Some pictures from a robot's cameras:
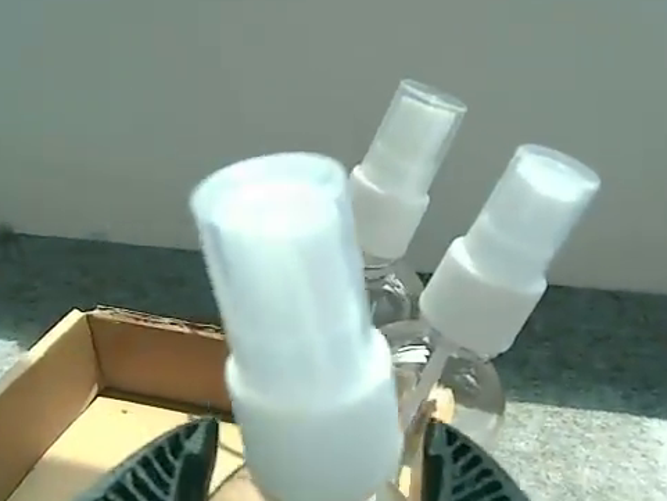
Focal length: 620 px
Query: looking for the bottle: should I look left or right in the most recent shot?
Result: Right.
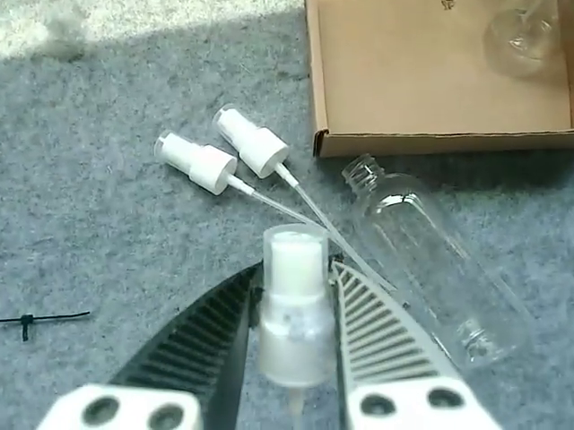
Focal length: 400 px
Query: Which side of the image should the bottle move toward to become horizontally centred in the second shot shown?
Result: Left.
